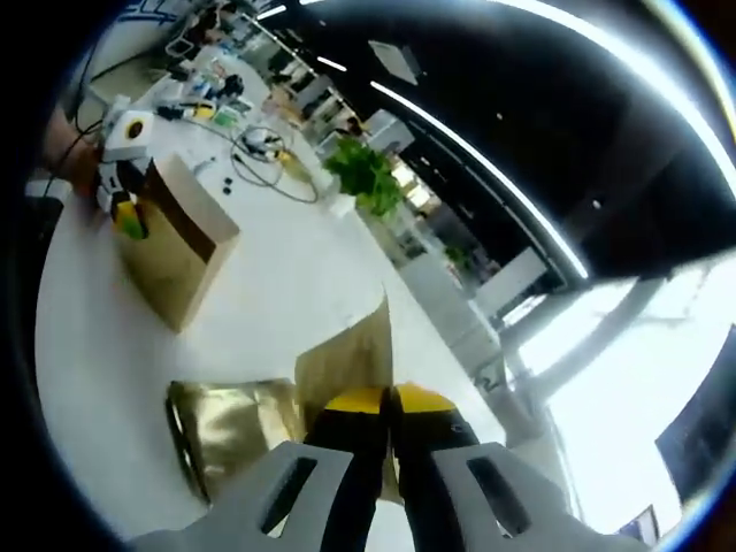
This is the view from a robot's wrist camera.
camera-to-spot at [530, 270] distance: 531.3 centimeters
camera-to-spot at [477, 213] distance: 541.4 centimeters
camera-to-spot at [568, 338] distance: 236.7 centimeters
camera-to-spot at [345, 147] distance: 80.9 centimeters
